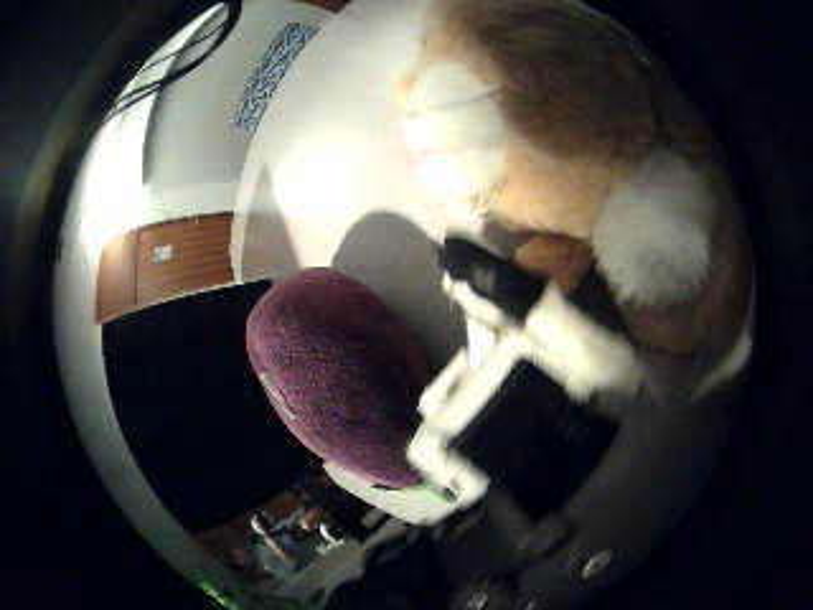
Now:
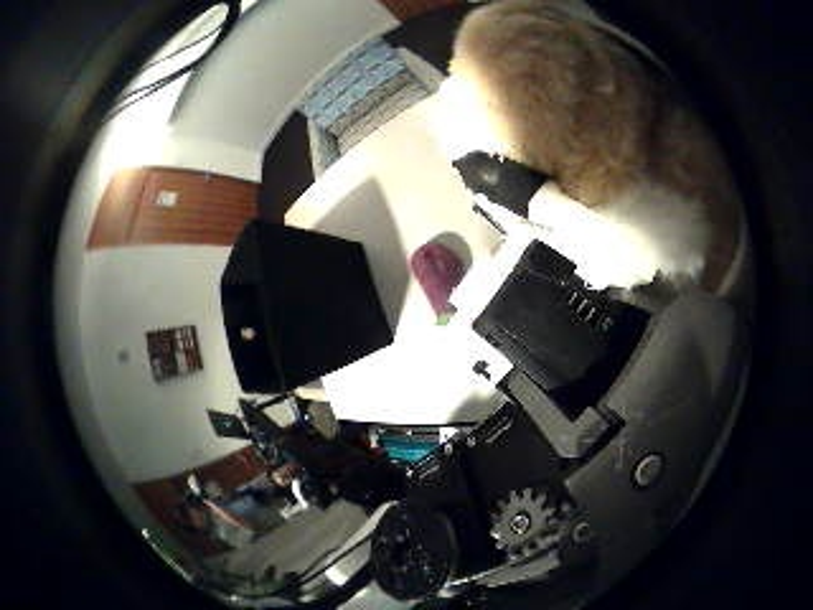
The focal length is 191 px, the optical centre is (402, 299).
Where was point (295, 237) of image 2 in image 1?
[143, 330]
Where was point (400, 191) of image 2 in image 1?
[285, 169]
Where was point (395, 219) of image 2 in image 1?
[286, 226]
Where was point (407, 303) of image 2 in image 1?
hidden
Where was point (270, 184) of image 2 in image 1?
hidden
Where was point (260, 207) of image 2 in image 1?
hidden
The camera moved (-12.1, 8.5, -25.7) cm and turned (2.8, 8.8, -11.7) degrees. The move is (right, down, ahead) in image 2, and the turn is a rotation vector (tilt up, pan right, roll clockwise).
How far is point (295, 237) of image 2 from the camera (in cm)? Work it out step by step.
Match in image 1: (143, 330)
Lens distortion: too large to triangulate
Depth ≈ 30.0 cm
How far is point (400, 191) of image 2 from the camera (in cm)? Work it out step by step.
Match in image 1: (285, 169)
Lens distortion: too large to triangulate
Depth ≈ 41.6 cm
